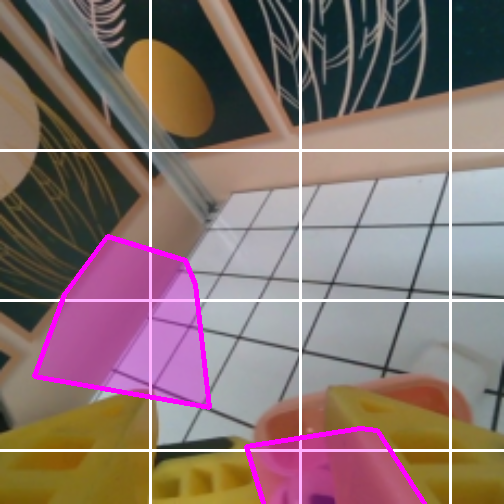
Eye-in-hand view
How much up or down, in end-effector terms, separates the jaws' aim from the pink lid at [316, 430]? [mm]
down by 29 millimetres
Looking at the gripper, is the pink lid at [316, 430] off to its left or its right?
right
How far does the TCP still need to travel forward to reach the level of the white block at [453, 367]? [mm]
218 millimetres
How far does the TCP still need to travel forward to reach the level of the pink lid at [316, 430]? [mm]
19 millimetres
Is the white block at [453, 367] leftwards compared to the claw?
no
